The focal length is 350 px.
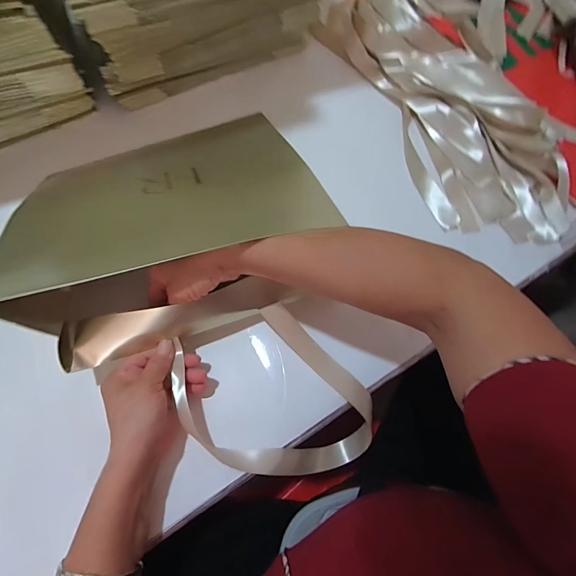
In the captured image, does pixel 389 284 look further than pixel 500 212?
No

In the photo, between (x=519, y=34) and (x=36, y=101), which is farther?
(x=519, y=34)

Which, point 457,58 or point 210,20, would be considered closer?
point 210,20

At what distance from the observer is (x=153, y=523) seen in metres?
0.32

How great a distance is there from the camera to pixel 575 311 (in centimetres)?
86.3

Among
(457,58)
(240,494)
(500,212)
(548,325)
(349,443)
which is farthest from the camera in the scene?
(457,58)

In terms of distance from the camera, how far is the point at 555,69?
570mm

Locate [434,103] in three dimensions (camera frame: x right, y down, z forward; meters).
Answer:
(0.214, -0.270, 0.508)

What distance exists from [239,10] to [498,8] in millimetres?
446

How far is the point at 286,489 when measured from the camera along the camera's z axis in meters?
0.52

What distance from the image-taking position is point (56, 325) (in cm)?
29.6

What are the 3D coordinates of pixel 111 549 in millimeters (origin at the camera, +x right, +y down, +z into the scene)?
(-138, 205, 272)

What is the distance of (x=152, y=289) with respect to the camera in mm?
347

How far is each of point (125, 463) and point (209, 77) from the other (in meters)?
0.52

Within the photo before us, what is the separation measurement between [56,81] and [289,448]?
511 millimetres

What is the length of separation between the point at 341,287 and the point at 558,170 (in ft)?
1.20

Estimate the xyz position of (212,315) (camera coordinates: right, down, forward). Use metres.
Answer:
(-0.083, 0.030, 0.380)

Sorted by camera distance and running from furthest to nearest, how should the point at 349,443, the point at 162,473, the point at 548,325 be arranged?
1. the point at 349,443
2. the point at 162,473
3. the point at 548,325

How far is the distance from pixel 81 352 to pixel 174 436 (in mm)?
122

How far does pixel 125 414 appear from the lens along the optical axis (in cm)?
30.0

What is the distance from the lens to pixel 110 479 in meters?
0.28

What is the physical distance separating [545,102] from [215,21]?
0.56 m

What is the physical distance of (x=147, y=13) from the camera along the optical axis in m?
0.43
